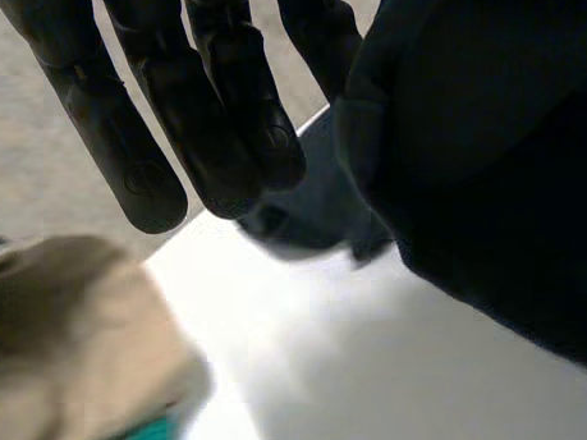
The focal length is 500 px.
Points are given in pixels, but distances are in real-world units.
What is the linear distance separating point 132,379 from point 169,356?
0.02 metres

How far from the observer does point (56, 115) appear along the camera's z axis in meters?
0.51

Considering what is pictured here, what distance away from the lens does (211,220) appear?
498 millimetres

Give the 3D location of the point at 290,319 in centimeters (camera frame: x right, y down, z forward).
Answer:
(-0.1, 4.7, 23.7)

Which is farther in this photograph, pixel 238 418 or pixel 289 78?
pixel 289 78

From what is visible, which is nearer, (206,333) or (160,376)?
(160,376)

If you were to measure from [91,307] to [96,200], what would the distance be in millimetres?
356

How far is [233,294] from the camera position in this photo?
0.30 metres

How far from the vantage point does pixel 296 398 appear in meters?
0.19

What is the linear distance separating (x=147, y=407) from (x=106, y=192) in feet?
1.28

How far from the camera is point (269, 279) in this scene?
286 mm

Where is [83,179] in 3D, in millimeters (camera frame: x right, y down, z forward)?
(-222, -43, 528)

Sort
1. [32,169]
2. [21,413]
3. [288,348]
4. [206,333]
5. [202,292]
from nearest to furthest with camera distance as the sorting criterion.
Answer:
1. [21,413]
2. [288,348]
3. [206,333]
4. [202,292]
5. [32,169]

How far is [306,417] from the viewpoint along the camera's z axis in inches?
6.89

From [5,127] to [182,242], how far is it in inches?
8.31

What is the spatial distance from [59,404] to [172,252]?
1.036ft

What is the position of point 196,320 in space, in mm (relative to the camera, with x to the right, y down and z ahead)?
(-59, 61, 305)

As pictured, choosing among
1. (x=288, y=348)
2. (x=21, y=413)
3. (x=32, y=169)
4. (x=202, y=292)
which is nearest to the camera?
(x=21, y=413)

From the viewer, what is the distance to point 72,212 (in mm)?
529

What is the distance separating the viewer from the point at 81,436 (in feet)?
0.59

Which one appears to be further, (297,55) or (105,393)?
(297,55)

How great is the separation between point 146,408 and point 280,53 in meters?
0.47

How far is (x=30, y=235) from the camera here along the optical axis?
0.52 metres
